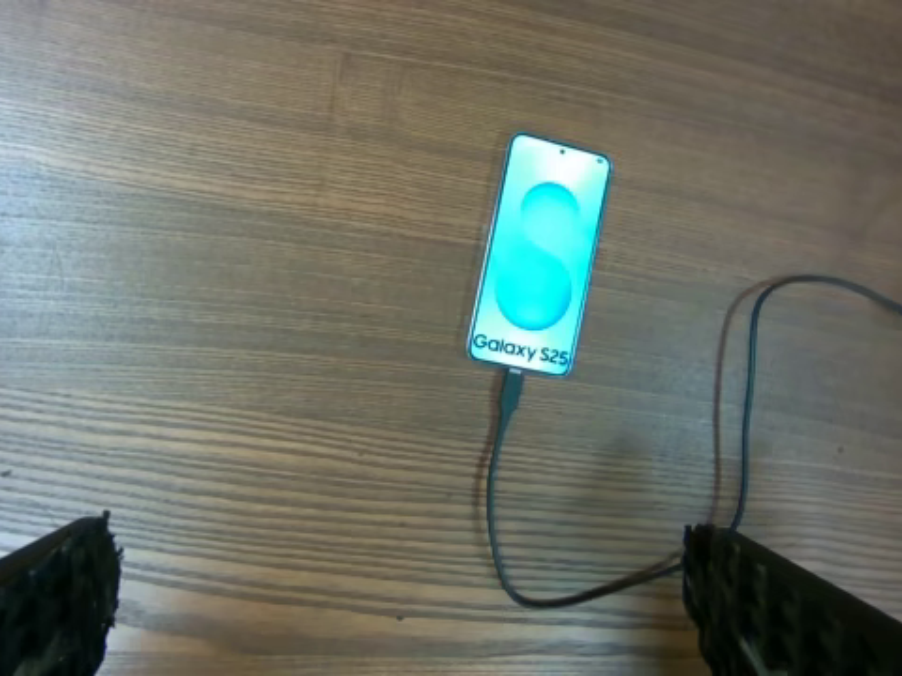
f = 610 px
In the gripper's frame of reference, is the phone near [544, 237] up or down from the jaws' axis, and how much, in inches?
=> Down: 1.6 inches.
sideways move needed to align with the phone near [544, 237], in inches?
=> Right: 3.3 inches.
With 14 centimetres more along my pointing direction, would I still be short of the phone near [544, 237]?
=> Yep.
